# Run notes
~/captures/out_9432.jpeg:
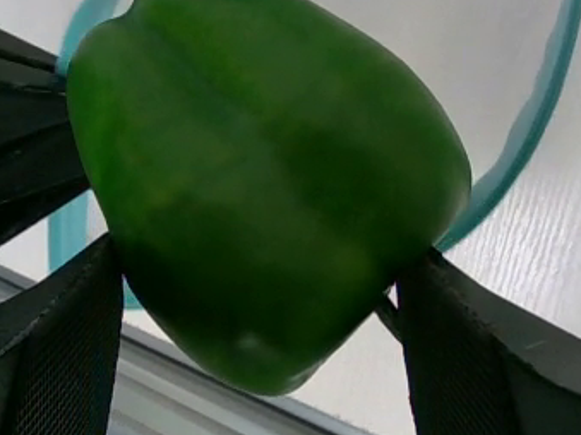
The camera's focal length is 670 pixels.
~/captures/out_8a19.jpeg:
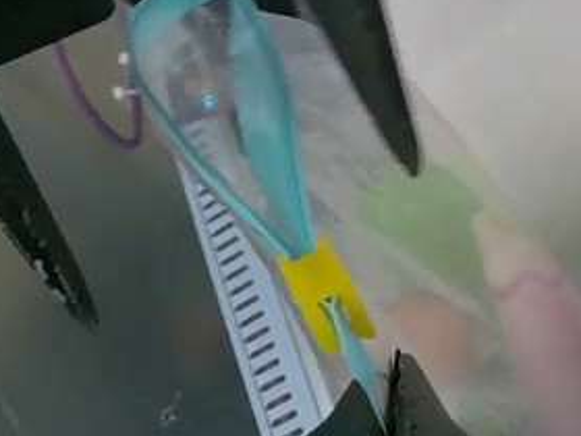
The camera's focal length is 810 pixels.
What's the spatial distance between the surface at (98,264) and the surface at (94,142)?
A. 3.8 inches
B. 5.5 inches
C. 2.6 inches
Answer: A.
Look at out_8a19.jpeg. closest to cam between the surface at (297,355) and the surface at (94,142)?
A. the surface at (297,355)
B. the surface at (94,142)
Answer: A.
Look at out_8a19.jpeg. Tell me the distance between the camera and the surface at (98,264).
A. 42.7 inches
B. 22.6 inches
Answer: B.
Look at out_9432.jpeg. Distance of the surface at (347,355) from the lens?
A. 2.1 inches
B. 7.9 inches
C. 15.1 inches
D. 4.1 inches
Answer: C.
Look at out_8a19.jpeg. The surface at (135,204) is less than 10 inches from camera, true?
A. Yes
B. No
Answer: B.
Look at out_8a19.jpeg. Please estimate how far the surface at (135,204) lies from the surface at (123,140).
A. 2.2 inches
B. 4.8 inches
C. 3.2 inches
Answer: A.
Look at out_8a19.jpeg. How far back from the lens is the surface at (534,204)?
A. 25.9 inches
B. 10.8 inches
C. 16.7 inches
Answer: C.
